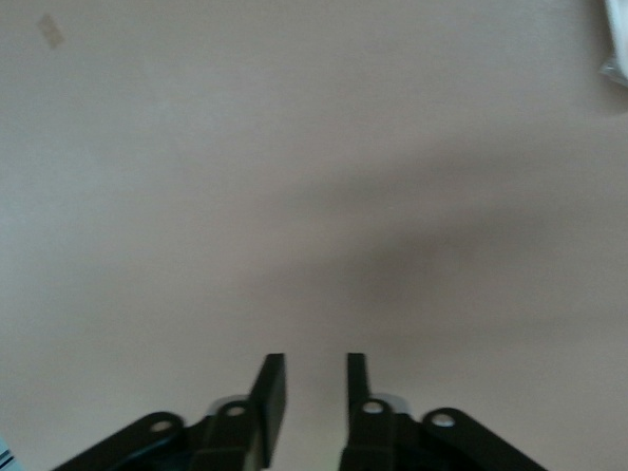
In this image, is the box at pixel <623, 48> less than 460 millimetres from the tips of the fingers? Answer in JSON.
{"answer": true}

